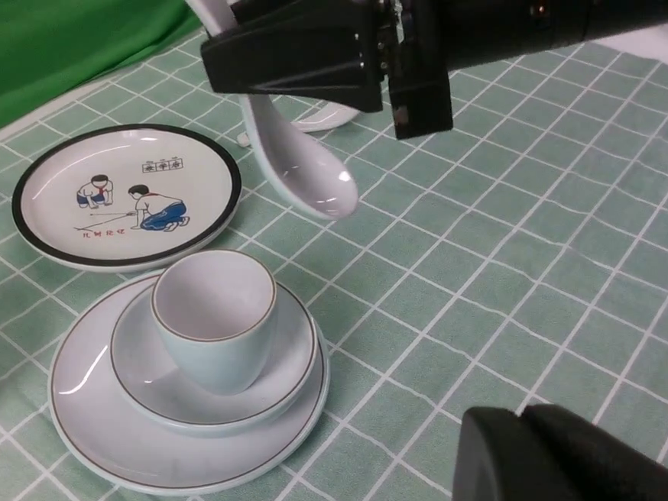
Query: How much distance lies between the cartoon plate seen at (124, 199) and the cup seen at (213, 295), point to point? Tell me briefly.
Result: About 0.21 meters apart.
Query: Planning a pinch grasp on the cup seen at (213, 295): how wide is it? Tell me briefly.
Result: About 0.07 meters.
